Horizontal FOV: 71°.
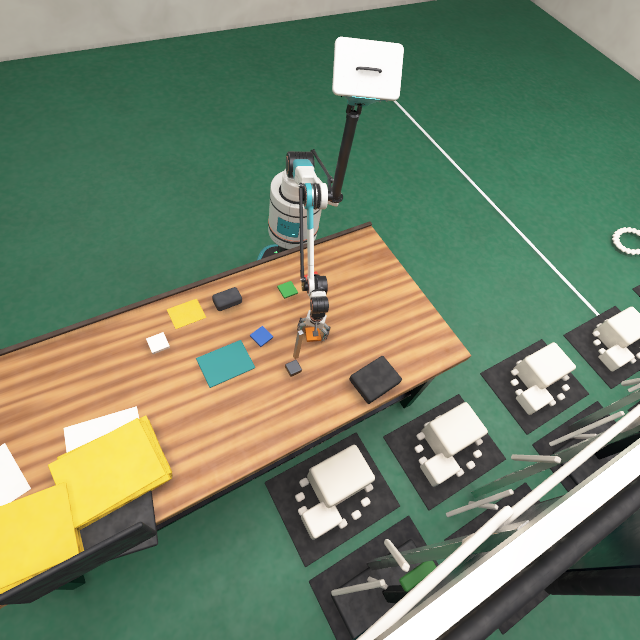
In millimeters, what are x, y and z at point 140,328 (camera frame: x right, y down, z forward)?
(-824, 39, 2053)

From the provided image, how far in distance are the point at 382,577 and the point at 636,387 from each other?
214.9cm

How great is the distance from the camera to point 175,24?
454.5cm

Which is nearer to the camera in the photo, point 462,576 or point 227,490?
point 462,576

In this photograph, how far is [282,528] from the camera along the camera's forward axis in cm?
239.7

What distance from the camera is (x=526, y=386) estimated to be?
9.917ft

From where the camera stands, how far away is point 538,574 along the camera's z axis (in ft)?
3.31

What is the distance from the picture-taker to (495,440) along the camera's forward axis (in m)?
2.82

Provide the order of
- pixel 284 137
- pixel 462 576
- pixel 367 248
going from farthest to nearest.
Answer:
pixel 284 137 > pixel 367 248 > pixel 462 576

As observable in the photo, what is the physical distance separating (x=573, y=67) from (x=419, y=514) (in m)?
5.70

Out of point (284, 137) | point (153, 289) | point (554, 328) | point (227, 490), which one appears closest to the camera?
point (227, 490)

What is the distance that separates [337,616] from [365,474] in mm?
684

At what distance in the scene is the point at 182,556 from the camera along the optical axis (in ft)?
7.44

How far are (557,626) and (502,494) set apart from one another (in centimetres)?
86.7

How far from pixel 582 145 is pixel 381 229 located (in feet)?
8.73

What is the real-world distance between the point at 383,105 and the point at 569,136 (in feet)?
6.54

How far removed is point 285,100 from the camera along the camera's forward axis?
14.231 feet

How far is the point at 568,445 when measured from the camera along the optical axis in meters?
2.82

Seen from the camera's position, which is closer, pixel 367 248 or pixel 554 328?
pixel 367 248

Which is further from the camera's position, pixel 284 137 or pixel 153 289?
pixel 284 137

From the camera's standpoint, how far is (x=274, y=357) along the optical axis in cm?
207.0

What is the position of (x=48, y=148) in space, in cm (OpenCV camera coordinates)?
(-217.8, -137.5, 358.8)

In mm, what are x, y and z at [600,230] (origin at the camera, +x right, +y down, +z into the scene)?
(2499, -797, 3985)
